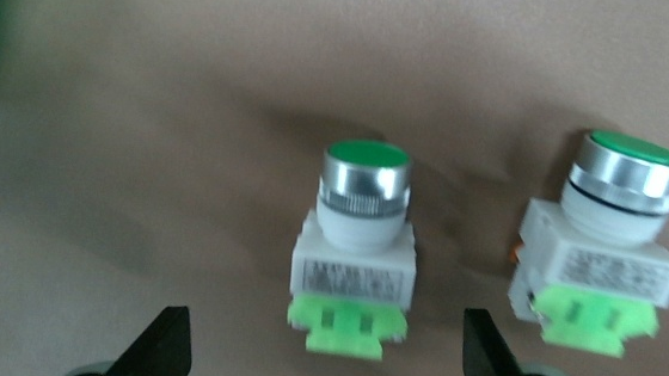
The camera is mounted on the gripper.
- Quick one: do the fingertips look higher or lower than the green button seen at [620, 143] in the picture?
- lower
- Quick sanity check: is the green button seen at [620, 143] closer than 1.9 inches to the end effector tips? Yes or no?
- no
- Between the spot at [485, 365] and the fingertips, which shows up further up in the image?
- the fingertips
